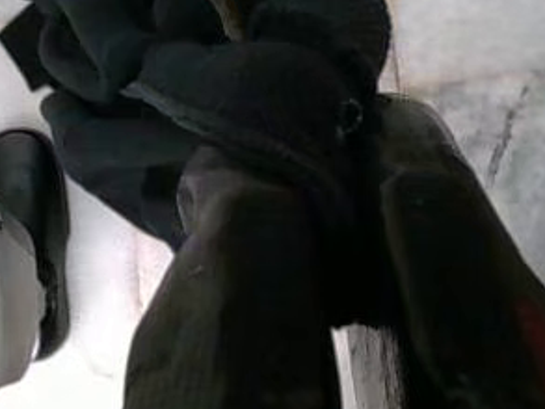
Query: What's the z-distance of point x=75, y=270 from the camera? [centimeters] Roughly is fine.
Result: 66 cm
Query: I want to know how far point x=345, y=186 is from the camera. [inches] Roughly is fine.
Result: 3 in
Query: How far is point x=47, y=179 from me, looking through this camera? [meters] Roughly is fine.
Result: 0.62 m
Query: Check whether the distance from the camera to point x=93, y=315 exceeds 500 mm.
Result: yes
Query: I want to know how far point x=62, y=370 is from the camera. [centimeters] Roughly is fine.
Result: 68 cm
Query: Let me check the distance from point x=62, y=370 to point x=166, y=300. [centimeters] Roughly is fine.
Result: 65 cm
